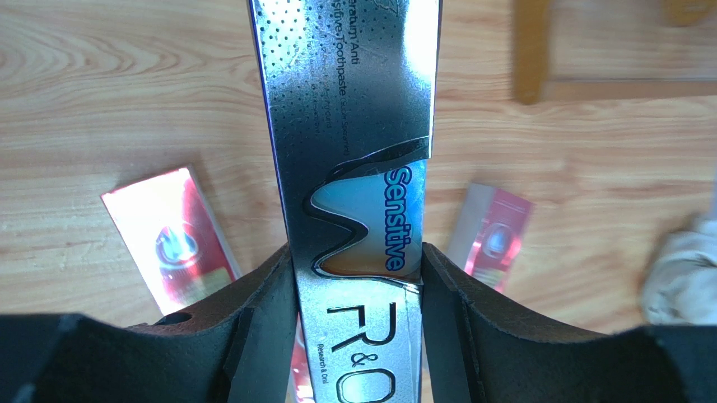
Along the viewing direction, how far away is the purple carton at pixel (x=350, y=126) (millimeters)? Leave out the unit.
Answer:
106
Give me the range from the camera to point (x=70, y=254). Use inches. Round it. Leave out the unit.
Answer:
10
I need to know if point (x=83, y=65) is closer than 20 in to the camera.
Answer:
yes
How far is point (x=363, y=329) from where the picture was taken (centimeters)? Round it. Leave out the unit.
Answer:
14
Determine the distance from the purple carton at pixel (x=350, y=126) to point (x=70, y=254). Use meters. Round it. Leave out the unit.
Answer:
0.27
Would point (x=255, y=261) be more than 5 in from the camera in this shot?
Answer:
yes
